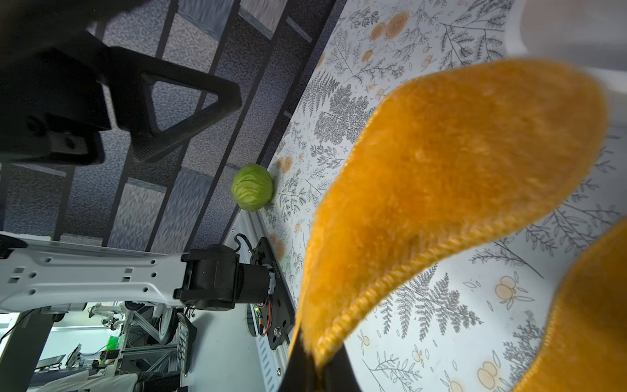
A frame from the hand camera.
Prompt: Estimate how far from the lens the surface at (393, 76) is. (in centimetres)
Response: 30.6

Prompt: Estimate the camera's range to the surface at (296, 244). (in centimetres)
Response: 38.6

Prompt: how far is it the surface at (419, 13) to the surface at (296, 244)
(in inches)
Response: 14.5

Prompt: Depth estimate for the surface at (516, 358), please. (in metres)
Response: 0.150

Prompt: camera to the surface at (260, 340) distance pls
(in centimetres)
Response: 39.3

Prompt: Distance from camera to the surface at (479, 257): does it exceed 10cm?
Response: yes

